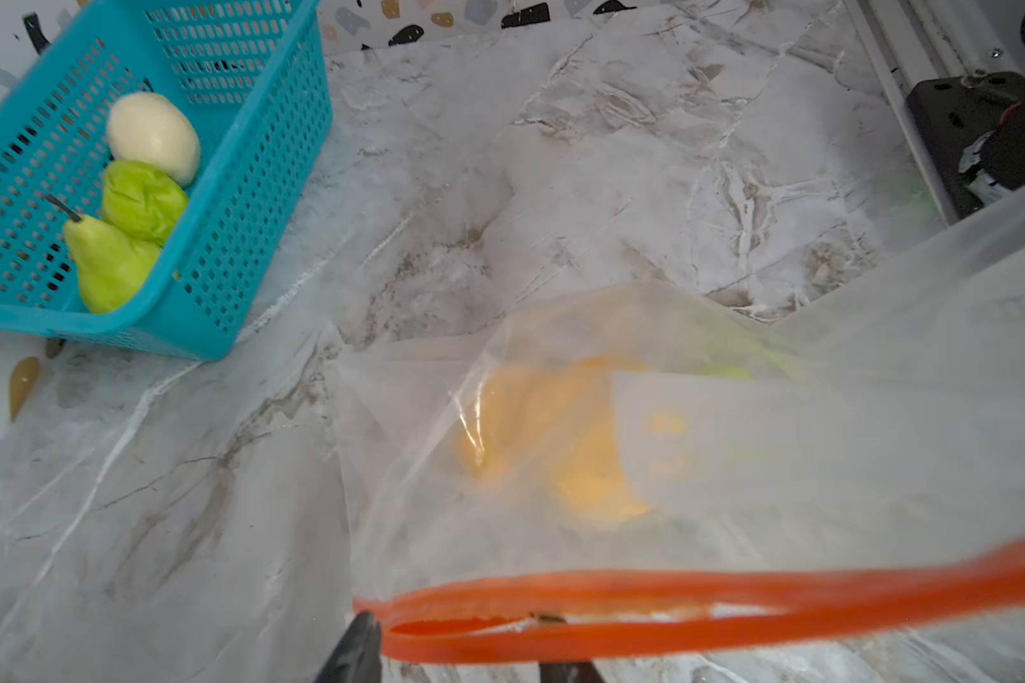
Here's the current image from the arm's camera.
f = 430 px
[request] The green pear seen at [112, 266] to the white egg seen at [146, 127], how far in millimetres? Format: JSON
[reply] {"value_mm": 157}
